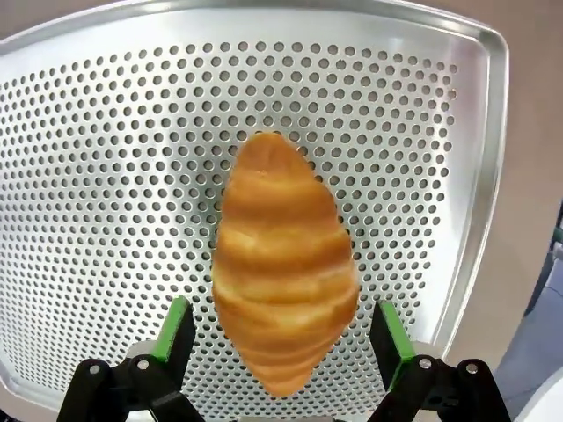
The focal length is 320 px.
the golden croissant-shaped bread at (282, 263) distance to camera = 12.3 cm
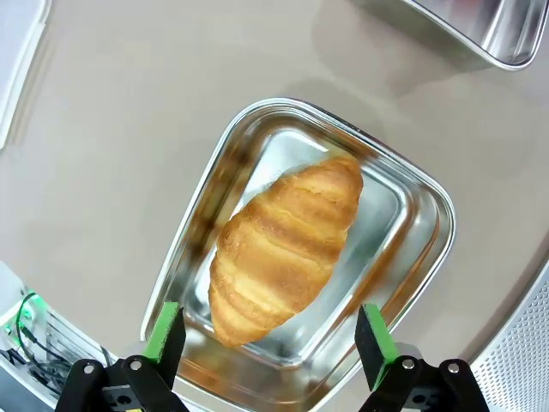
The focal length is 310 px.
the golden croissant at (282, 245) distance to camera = 16.6 cm
